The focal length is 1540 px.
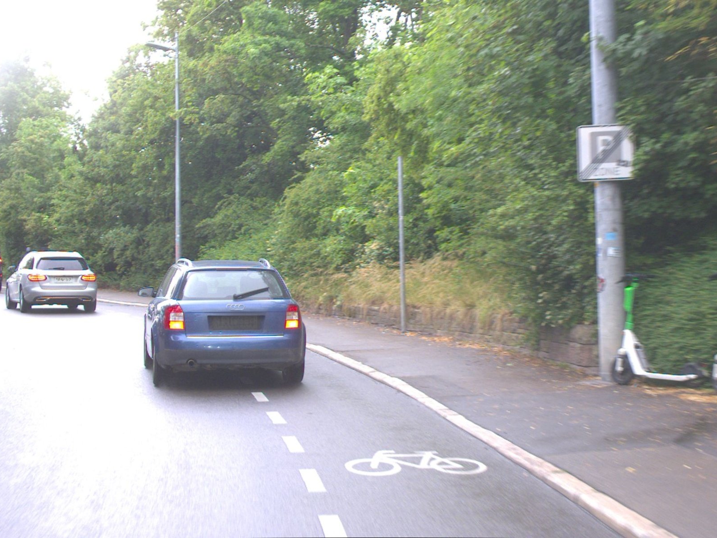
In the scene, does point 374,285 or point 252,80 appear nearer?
point 374,285

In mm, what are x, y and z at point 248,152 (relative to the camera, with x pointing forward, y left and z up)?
(46588, 3350, 3524)

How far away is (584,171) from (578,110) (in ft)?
2.65

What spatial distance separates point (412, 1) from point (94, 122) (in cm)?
2813

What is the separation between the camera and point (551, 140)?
17.3m

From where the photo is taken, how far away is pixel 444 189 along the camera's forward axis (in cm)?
3056

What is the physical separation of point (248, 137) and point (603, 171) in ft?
102

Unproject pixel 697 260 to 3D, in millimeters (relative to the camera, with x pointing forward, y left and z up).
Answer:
(16345, -3611, 91)

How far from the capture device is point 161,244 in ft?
180

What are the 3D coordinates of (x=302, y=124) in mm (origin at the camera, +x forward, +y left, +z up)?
(40608, 1470, 3795)

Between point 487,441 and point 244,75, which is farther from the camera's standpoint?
point 244,75

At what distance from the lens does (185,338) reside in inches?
644

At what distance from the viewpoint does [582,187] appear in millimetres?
16951

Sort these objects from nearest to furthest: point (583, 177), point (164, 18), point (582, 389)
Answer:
point (582, 389)
point (583, 177)
point (164, 18)

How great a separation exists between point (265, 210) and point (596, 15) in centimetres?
2381

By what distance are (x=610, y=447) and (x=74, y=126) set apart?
56400 mm

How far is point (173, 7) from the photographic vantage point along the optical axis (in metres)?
53.0

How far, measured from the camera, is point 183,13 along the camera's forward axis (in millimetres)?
52339

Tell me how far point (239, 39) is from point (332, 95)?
5615 millimetres

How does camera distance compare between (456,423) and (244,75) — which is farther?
(244,75)

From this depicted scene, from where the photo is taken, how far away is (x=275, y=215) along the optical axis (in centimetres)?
4262

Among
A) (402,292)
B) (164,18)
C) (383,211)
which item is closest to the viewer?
(402,292)

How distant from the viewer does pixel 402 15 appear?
132 ft
